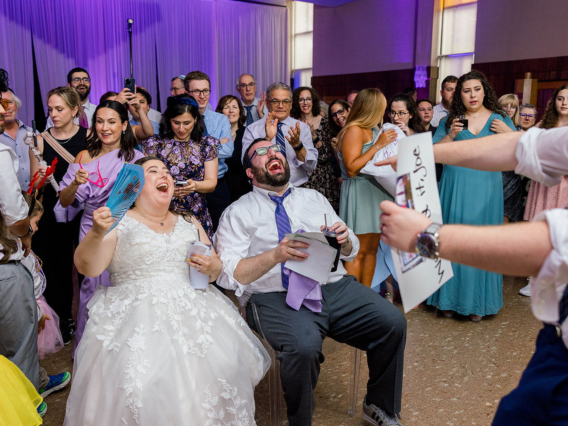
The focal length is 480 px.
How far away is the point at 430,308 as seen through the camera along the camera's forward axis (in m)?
3.80

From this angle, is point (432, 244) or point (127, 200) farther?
point (127, 200)

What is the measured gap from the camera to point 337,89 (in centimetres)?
1113

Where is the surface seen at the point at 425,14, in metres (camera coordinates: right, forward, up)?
(2.73, 9.33, 3.83)

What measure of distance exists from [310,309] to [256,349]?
0.34 metres

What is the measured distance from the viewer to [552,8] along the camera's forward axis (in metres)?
7.27

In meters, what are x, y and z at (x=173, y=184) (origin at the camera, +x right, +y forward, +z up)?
(-0.52, 2.22, 0.13)

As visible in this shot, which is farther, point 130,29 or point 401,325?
point 130,29

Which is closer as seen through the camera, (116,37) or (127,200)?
(127,200)

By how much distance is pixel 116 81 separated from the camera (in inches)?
364

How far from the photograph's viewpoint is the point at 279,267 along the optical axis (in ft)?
7.68

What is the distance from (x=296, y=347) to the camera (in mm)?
2020

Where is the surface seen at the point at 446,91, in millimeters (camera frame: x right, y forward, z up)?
(1750, 5213, 1313)

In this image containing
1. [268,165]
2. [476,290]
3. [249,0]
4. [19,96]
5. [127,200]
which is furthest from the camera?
[249,0]

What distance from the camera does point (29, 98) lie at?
8.06m

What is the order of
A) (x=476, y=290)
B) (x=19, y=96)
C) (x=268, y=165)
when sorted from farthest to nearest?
(x=19, y=96), (x=476, y=290), (x=268, y=165)

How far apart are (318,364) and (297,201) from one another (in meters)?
0.87

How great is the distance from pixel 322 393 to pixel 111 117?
2.01m

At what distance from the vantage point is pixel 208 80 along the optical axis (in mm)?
4235

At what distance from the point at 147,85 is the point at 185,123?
7.24m

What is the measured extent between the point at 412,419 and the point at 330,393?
454 millimetres

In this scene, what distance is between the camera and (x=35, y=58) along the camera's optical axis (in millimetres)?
8108

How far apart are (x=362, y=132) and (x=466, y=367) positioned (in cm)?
170
